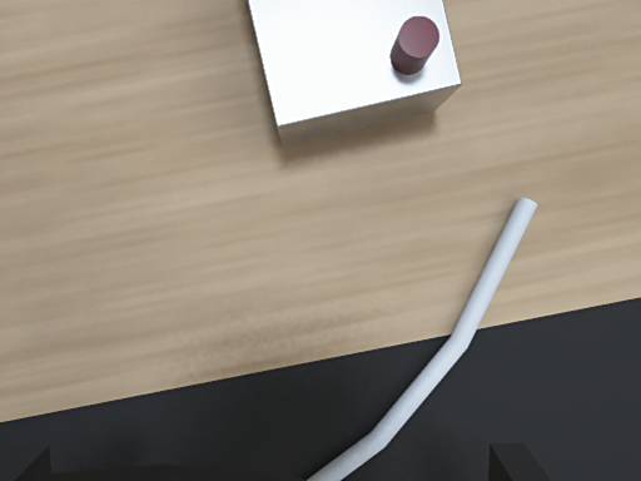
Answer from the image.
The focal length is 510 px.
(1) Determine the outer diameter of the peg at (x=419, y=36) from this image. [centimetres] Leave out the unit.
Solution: 1.1
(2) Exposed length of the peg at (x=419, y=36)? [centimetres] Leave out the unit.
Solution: 1.5
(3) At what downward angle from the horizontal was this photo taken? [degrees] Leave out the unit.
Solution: 89
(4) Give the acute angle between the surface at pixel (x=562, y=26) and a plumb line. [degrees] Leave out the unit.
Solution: 90
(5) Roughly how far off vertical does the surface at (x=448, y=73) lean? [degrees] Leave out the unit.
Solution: 90
